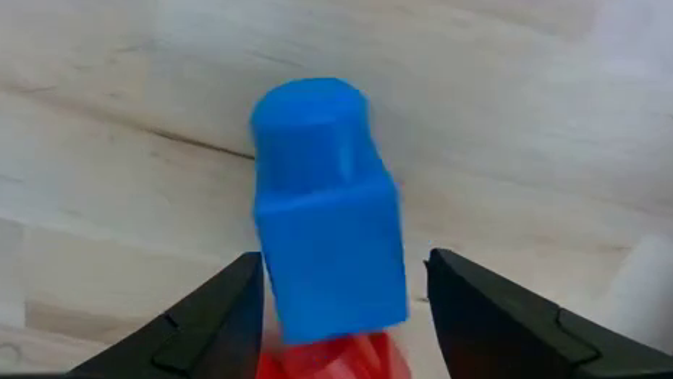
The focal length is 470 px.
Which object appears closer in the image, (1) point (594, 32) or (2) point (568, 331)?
(2) point (568, 331)

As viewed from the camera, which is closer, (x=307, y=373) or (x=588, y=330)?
(x=588, y=330)

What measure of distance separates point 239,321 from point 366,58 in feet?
0.231

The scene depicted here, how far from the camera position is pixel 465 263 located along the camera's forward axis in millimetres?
98

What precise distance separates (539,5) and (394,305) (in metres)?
0.078

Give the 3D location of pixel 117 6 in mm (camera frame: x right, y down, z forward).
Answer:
(-52, -44, 110)

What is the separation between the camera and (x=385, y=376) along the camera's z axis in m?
0.139

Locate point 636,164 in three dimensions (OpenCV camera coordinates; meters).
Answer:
(0.081, -0.007, 0.131)

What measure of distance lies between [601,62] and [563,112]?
14 mm

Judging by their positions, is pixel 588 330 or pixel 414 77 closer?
pixel 588 330

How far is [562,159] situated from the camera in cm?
13.0

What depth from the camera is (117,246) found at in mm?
141

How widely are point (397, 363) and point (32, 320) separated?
4.85 inches

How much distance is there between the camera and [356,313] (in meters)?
0.110

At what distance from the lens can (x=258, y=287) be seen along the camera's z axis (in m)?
0.095

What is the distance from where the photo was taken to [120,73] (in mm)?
117

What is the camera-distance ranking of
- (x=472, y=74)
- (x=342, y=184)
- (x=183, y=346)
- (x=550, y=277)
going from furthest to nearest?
1. (x=550, y=277)
2. (x=472, y=74)
3. (x=342, y=184)
4. (x=183, y=346)

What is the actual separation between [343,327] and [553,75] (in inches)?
3.17

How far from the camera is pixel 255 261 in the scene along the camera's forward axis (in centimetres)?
9.9

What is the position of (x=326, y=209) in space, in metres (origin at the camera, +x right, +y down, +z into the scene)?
(-0.002, 0.004, 0.098)

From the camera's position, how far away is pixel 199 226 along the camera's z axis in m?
0.138

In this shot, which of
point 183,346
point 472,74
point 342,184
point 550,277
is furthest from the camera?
point 550,277

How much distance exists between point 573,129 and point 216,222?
101 mm
